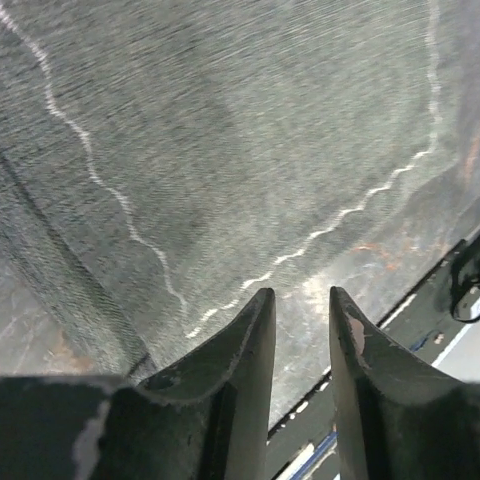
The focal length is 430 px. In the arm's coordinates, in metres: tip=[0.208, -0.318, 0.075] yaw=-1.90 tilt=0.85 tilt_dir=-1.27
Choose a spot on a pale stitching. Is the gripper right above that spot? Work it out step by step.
Pale stitching: pixel (430, 150)
Where the gripper would land: (205, 241)
Error right in the image: about 0.169 m
Error up in the image: about 0.015 m
Image right, in the arm's axes = (cos(yaw), sin(yaw)) = (cos(-1.90), sin(-1.90)) = (-0.323, -0.946)
Image up, in the arm's axes = (-sin(yaw), cos(yaw)) = (0.946, -0.323)
Move = error right * image right + error up * image up = 0.169 * (-0.323, -0.946) + 0.015 * (0.946, -0.323) = (-0.040, -0.165) m
New position = tip + move = (0.208, -0.318) + (-0.040, -0.165) = (0.168, -0.483) m
Length of the move = sqrt((-0.040)^2 + (-0.165)^2) = 0.170 m
Lined up (within 0.02 m)? 0.170 >= 0.02, so no
